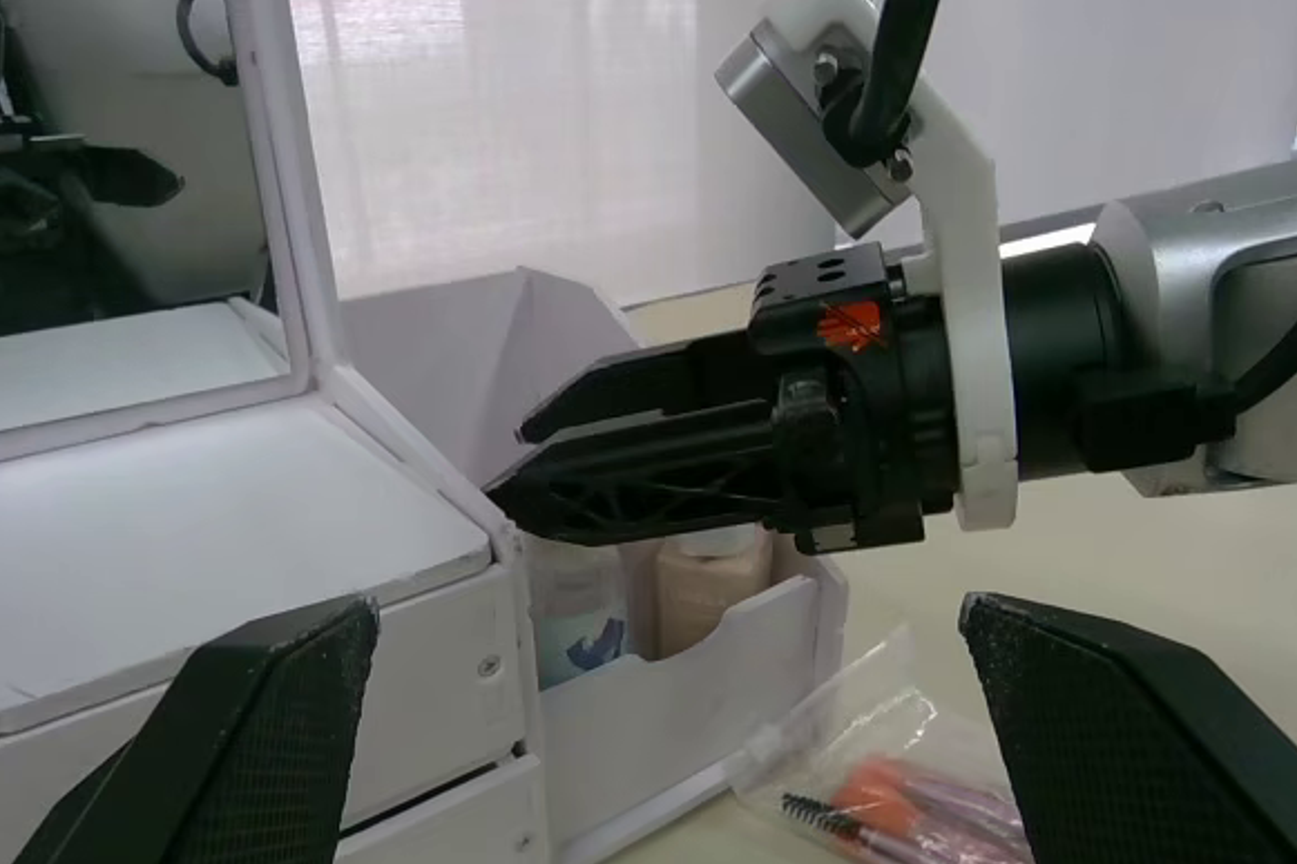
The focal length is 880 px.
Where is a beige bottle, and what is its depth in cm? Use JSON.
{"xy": [715, 568], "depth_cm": 27.3}
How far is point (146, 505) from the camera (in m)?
0.23
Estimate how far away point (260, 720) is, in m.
0.07
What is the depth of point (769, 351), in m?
0.17
